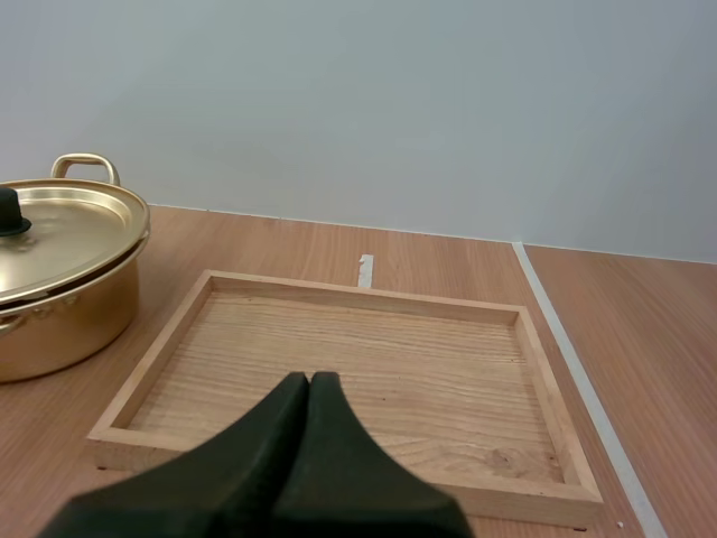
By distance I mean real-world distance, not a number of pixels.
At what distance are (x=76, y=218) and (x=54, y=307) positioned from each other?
0.283ft

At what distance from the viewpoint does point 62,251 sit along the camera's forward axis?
265mm

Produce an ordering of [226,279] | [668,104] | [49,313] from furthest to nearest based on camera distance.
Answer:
[668,104], [226,279], [49,313]

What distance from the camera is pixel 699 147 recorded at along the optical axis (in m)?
0.412

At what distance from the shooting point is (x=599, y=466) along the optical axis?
0.836 ft

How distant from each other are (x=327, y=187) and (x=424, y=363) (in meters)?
0.235

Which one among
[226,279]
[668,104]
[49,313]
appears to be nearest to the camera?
[49,313]

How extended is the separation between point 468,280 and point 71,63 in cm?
42.5

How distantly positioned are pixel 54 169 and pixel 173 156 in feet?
0.397

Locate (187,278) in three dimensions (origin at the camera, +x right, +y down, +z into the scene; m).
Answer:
(-0.152, 0.004, 0.379)

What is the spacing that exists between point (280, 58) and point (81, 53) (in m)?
0.186

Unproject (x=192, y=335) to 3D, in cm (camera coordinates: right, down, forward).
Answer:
(-12.0, 4.4, 30.8)

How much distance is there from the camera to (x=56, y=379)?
0.275 metres

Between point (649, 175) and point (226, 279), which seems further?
point (649, 175)

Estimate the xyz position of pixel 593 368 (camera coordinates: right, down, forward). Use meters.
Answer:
(0.176, 0.072, 0.327)

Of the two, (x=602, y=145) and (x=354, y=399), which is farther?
(x=602, y=145)

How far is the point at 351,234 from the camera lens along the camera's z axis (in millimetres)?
469

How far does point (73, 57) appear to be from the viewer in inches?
15.70

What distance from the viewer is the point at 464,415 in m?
0.269

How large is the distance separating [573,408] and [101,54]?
493 millimetres

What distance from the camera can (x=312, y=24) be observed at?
0.371m

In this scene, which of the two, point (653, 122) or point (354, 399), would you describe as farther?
point (653, 122)

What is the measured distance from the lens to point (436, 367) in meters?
0.303
